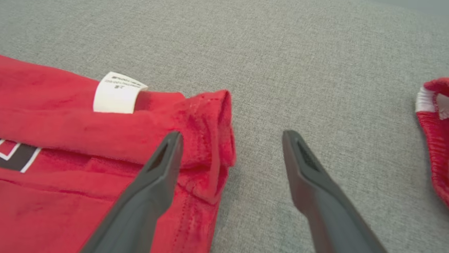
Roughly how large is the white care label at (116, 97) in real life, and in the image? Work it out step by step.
Physical size ≈ 2.4 cm
Edges: (109, 112), (127, 76)
Size in the image = √((127 − 109)² + (112 − 76)²) = 40 px
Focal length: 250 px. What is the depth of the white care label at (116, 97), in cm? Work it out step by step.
Depth = focal length × physical size / size in the image = 250 × 2.4 / 40 = 15.0 cm
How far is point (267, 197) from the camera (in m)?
0.145
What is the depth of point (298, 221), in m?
0.137
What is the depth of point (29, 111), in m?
0.170
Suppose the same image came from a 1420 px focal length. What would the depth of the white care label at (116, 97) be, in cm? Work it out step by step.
Depth = focal length × physical size / size in the image = 1420 × 2.4 / 40 = 85.2 cm
